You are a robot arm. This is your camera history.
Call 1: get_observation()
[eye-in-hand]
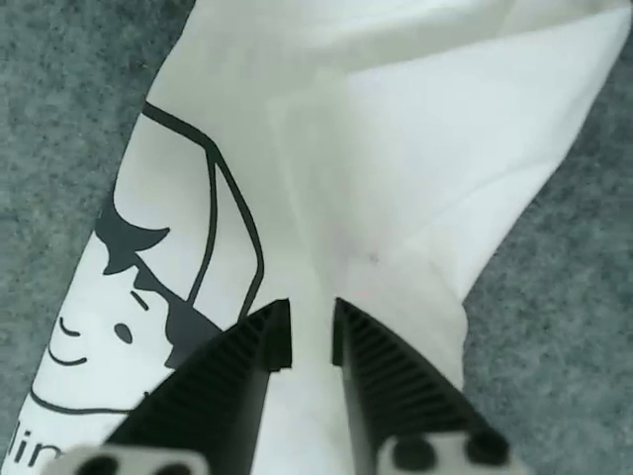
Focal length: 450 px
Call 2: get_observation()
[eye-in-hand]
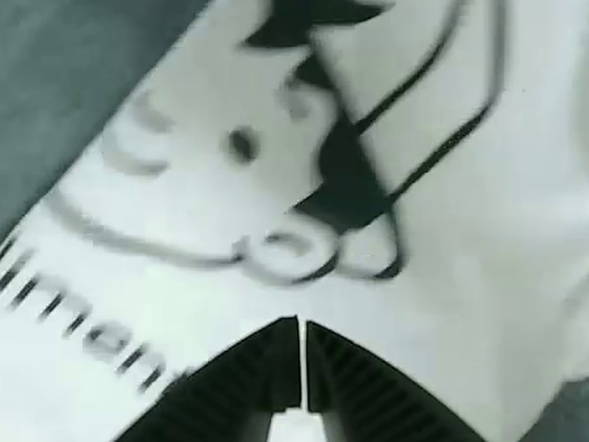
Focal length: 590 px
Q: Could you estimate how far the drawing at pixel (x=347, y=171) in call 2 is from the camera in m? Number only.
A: 0.160
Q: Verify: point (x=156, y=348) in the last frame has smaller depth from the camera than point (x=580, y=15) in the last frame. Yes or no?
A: no
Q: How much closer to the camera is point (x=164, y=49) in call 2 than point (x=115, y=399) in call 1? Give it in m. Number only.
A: 0.028
